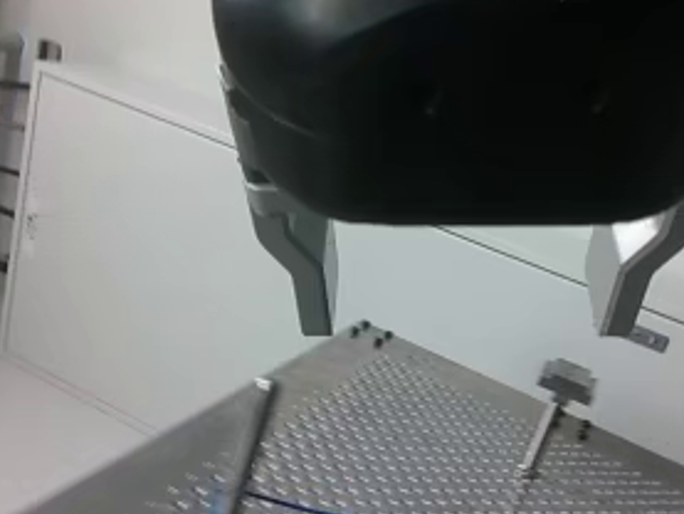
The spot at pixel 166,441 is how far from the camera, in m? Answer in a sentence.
The spot at pixel 166,441 sits 0.56m from the camera.
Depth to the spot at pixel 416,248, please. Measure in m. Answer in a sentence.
The camera is separated from the spot at pixel 416,248 by 1.30m.
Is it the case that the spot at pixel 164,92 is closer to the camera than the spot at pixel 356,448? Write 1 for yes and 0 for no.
0
